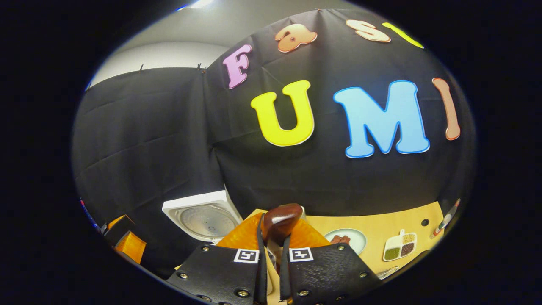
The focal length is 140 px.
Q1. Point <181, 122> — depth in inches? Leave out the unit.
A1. 35.5

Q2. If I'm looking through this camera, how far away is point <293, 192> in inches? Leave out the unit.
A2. 25.8

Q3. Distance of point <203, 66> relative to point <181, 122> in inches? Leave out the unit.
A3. 35.5

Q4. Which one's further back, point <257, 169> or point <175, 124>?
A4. point <175, 124>

